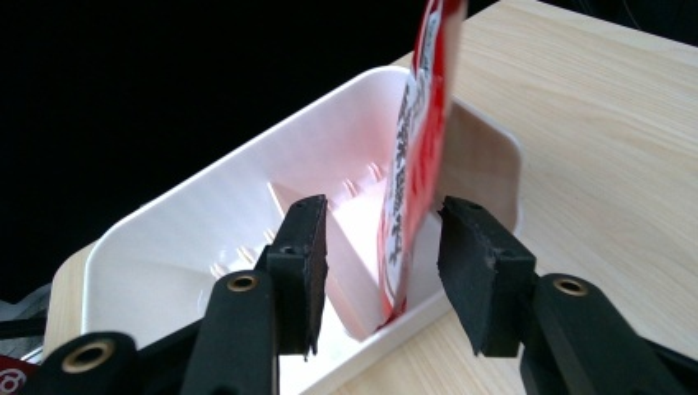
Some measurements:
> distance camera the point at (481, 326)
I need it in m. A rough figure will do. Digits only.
0.08
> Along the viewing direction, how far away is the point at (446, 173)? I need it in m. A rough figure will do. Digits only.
0.26
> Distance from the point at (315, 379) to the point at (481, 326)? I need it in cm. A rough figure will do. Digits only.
12
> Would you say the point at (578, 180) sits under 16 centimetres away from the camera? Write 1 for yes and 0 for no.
0
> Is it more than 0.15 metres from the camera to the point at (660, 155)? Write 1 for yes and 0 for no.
1
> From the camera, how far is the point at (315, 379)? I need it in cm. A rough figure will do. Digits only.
17
